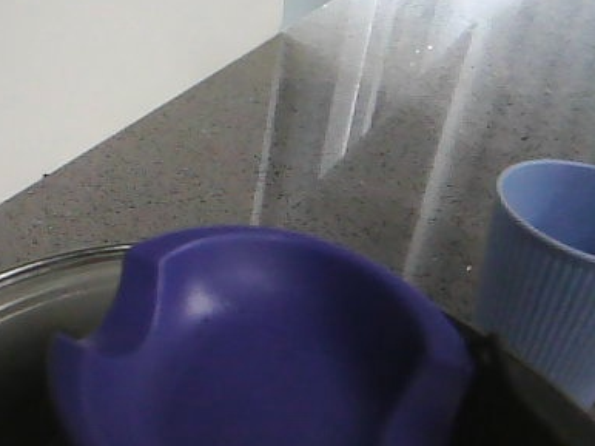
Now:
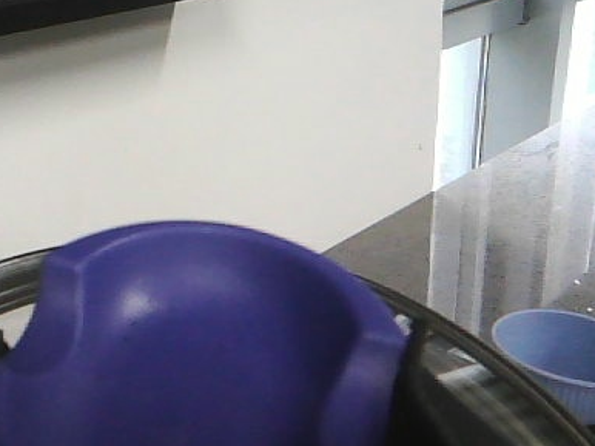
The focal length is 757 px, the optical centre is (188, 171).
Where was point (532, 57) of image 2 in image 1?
out of view
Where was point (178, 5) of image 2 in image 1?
out of view
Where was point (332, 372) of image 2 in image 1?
on the gripper
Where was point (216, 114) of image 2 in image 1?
out of view
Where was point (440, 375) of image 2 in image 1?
on the gripper
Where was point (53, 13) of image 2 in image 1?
out of view
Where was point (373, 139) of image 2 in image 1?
out of view
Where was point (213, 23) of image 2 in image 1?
out of view
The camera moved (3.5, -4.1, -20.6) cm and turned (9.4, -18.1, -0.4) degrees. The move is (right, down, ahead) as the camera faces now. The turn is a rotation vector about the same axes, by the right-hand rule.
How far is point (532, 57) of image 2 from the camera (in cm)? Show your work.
In image 1: out of view, so can't triangulate
Estimated depth ≈ 164.7 cm
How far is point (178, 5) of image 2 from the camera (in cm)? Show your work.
In image 1: out of view, so can't triangulate
Estimated depth ≈ 59.1 cm
